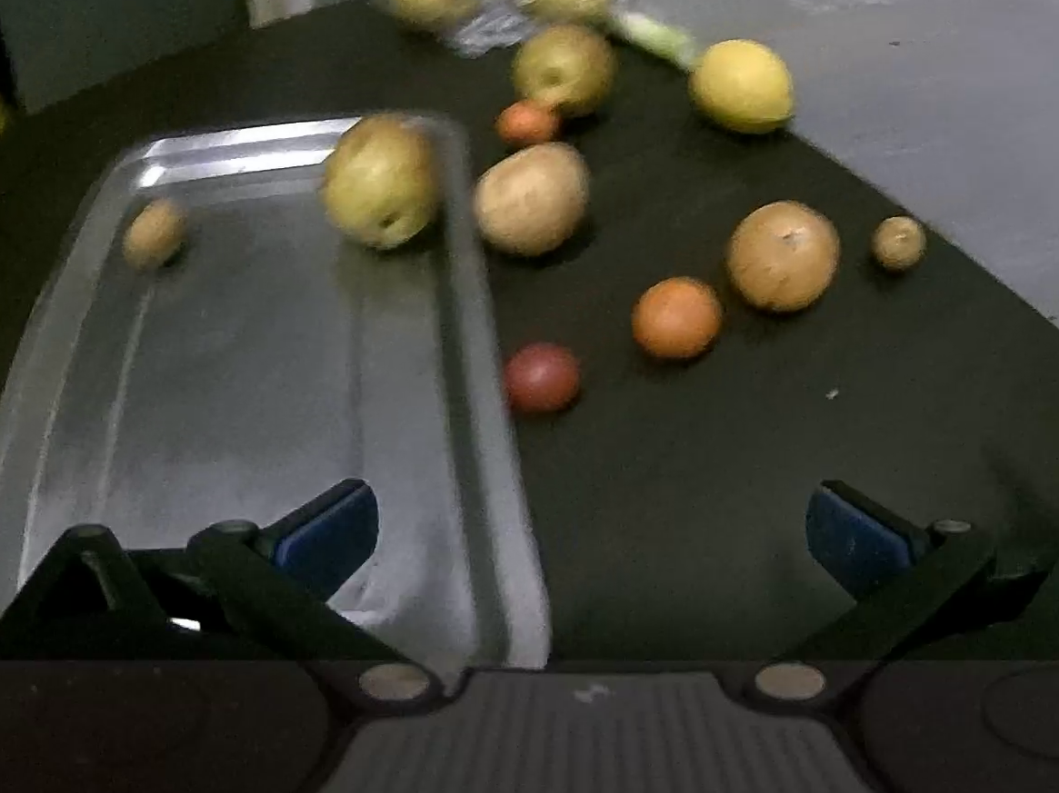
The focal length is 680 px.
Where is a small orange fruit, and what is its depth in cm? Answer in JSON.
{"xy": [528, 120], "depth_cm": 33.3}
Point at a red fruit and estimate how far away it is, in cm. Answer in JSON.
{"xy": [543, 376], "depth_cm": 23.2}
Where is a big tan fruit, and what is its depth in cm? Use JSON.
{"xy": [784, 255], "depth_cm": 26.9}
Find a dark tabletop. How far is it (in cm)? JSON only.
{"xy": [724, 494], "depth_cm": 23.1}
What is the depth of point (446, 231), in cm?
28.3
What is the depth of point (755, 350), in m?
0.278
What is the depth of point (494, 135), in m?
0.361
